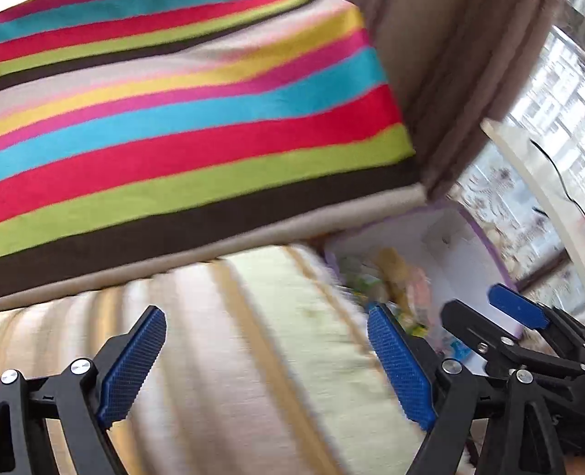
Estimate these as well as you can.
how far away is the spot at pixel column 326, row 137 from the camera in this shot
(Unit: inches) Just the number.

13.8

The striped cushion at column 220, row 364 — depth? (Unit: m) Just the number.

0.128

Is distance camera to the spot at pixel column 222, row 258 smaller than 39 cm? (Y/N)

Y

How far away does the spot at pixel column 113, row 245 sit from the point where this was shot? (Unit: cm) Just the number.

19.3

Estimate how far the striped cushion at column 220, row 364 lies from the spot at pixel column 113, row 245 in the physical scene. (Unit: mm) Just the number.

138

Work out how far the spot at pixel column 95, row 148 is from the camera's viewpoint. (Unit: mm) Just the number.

238

